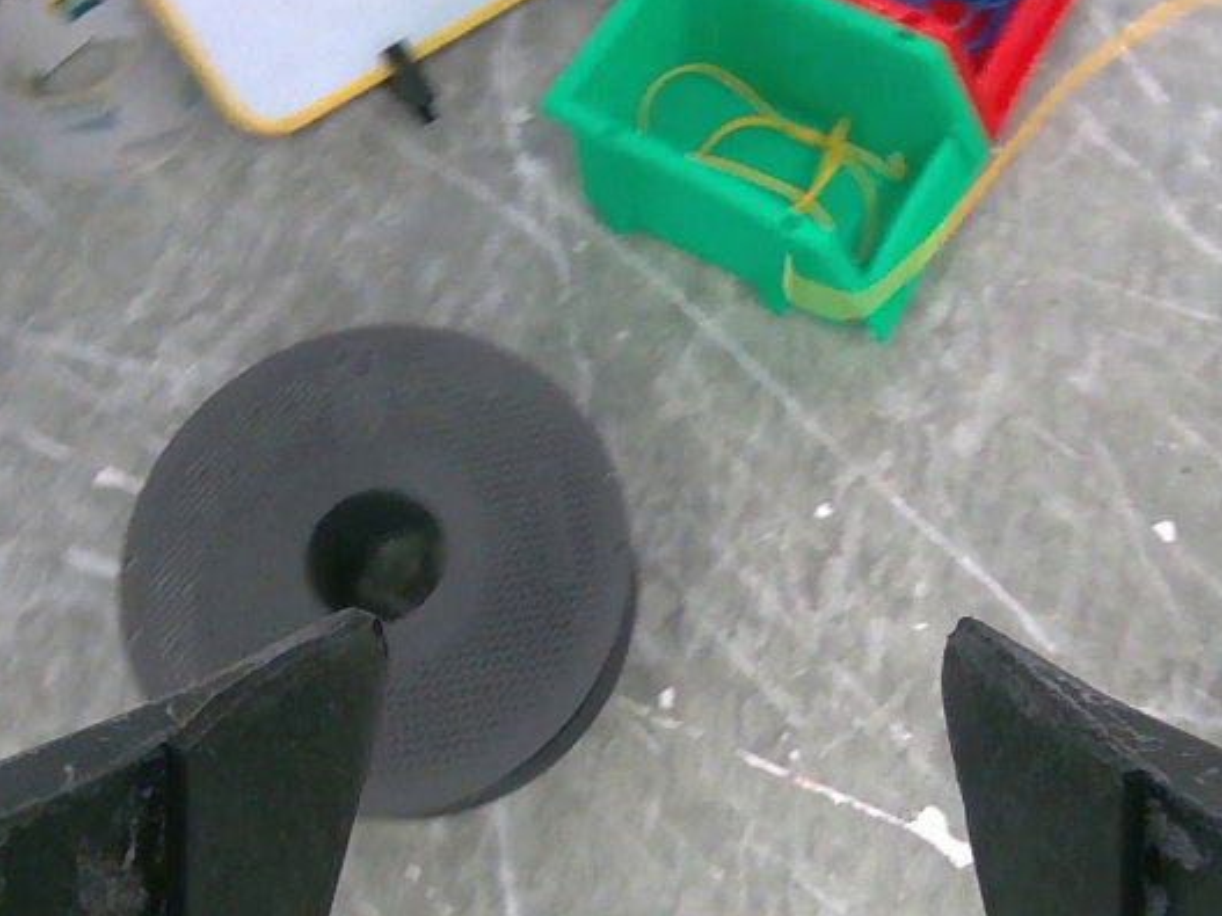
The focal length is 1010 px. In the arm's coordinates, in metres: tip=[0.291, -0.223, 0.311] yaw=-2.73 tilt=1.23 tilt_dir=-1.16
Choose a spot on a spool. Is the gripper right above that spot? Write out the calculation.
Spool: pixel (488, 532)
Going straight down, the gripper lands at: (692, 787)
Gap right in the picture ≈ -0.080 m
Gap up in the picture ≈ 0.092 m
Picture right, in the arm's axes = (cos(yaw), sin(yaw)) = (cos(-2.73), sin(-2.73)) = (-0.916, -0.400)
Picture up, in the arm's axes = (-sin(yaw), cos(yaw)) = (0.400, -0.916)
Move = gap right * picture right + gap up * picture up = -0.080 * (-0.916, -0.400) + 0.092 * (0.400, -0.916) = (0.110, -0.052) m
New position = tip + move = (0.291, -0.223) + (0.110, -0.052) = (0.401, -0.275) m
Length of the move = sqrt(0.110^2 + (-0.052)^2) = 0.122 m
Lined up (within 0.02 m)? 0.122 >= 0.02, so no
